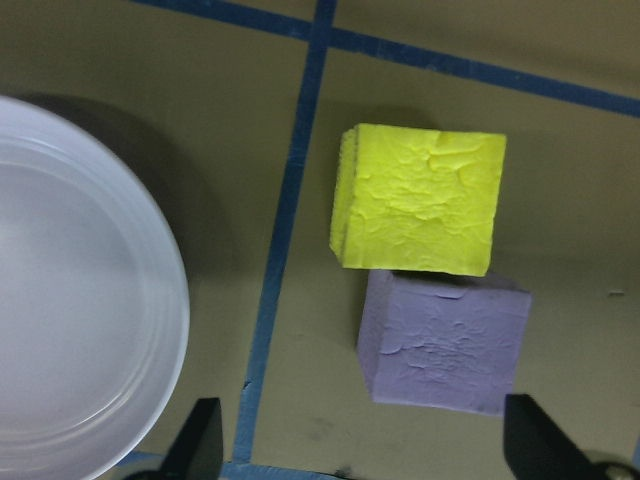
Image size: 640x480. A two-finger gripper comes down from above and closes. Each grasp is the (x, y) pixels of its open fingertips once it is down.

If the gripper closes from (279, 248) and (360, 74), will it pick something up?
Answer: No

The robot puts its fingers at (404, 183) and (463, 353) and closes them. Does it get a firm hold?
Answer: No

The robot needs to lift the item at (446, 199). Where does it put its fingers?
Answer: [[322, 253], [507, 252]]

